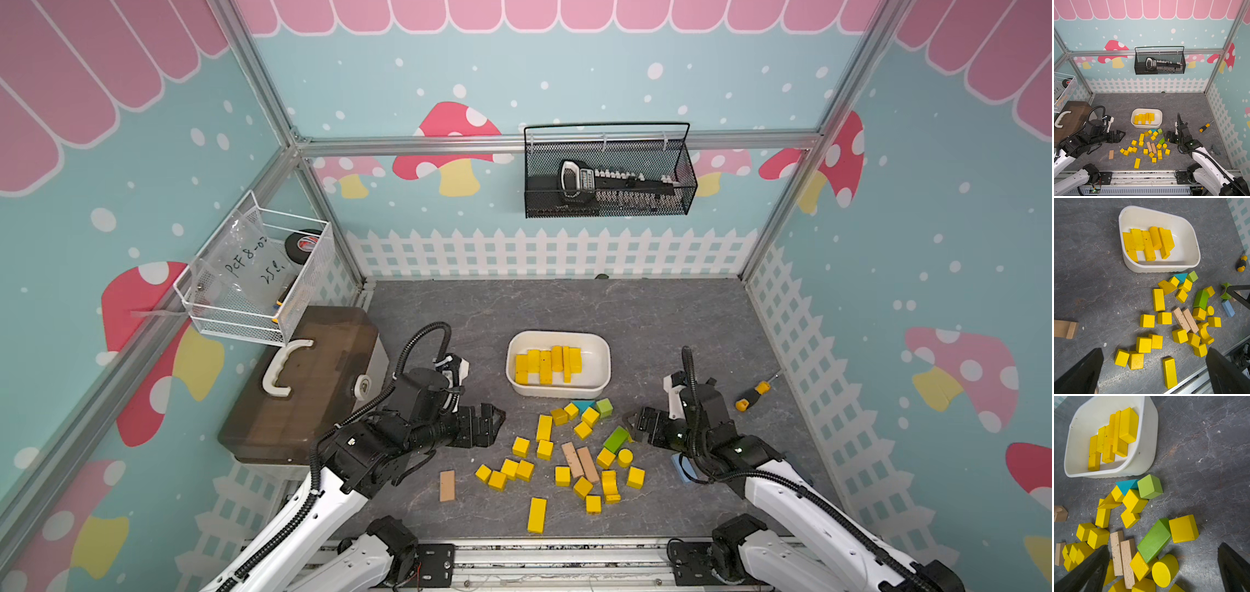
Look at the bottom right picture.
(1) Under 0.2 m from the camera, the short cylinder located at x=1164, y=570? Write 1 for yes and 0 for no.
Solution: 1
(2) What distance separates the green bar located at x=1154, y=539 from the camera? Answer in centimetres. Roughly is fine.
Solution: ~17 cm
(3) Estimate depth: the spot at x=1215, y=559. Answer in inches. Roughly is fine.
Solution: ~6 in
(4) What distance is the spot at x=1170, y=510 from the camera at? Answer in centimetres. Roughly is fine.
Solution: ~19 cm
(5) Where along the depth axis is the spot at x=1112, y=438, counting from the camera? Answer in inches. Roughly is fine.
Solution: ~10 in
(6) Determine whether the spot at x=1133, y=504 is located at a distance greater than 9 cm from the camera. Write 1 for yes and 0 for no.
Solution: 1
